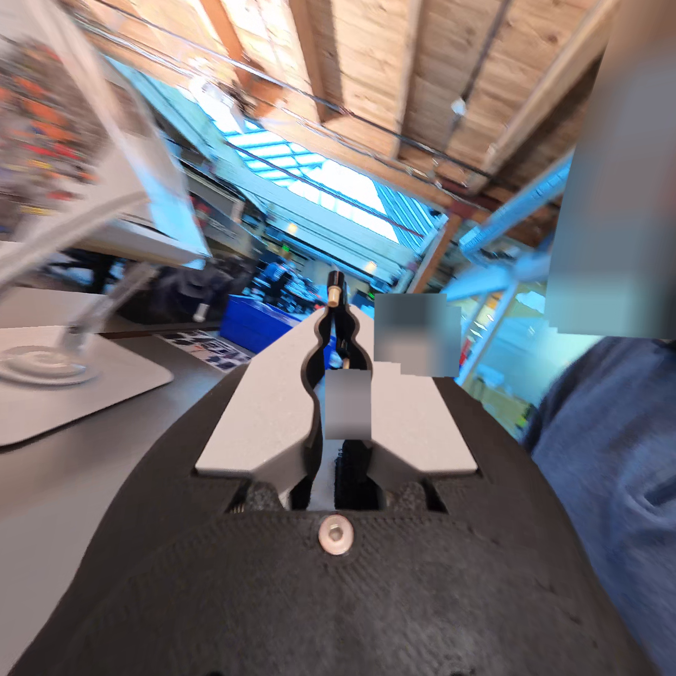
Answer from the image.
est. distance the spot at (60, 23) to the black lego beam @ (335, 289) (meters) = 0.37
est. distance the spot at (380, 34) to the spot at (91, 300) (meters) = 3.80
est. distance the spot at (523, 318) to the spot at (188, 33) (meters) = 6.25
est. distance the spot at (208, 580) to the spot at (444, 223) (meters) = 5.40
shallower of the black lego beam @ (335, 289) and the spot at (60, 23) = black lego beam @ (335, 289)
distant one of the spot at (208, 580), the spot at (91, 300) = spot at (91, 300)
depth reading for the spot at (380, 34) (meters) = 2.79
